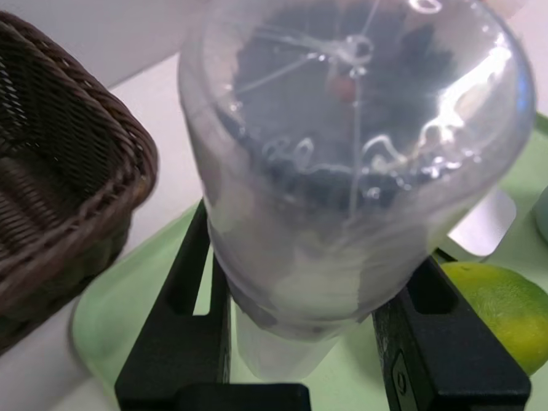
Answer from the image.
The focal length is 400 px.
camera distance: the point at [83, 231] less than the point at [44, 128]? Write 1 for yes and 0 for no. 1
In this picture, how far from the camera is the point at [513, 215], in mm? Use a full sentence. Looking through the camera, the point at [513, 215] is about 267 mm away.
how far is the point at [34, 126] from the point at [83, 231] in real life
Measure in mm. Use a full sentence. The point at [34, 126] lies at a distance from the point at [83, 231] of about 165 mm.
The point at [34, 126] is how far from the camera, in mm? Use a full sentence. From the lens, the point at [34, 126] is about 285 mm away.
